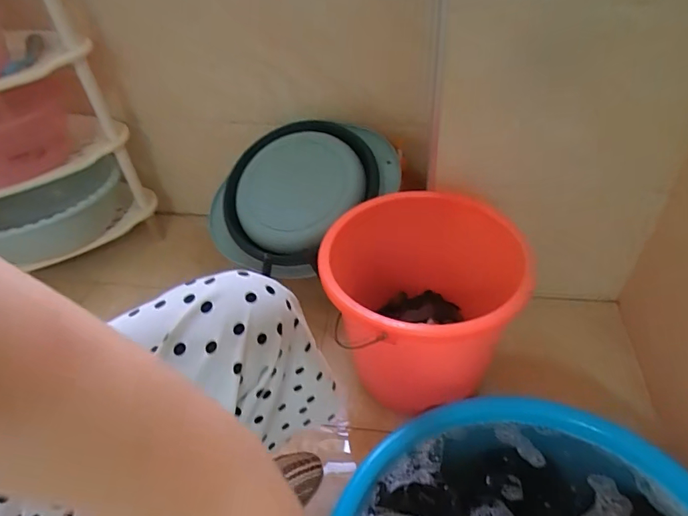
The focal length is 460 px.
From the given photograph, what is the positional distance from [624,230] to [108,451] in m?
0.920

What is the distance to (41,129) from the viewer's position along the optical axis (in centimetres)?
100.1

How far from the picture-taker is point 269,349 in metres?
0.458

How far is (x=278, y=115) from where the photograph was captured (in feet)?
3.476

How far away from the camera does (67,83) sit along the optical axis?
0.940 m

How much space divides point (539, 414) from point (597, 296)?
1.452 ft

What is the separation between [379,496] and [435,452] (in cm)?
9.7

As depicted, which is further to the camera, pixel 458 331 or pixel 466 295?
pixel 466 295

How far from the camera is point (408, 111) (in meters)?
0.914

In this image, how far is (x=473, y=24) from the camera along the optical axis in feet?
2.057

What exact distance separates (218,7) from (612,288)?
0.980 m

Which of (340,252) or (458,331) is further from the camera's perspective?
(340,252)

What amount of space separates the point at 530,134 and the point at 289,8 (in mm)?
491

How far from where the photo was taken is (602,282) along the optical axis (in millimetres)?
948

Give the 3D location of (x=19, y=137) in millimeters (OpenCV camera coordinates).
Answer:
(-710, -264, 1003)

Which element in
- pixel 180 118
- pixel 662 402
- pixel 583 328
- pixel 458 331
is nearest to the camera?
pixel 458 331

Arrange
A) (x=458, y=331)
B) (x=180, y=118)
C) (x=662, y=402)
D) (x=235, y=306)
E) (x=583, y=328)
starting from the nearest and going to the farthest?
(x=235, y=306) → (x=458, y=331) → (x=662, y=402) → (x=583, y=328) → (x=180, y=118)

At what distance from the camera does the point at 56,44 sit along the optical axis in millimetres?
920

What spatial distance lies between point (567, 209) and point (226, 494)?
32.17 inches

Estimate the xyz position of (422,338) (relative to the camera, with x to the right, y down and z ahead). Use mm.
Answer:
(102, 106, 600)

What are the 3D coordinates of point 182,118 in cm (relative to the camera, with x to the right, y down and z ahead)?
(-39.4, -34.0, 111.8)

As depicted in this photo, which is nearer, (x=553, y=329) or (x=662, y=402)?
(x=662, y=402)

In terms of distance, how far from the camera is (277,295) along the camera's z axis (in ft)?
1.535
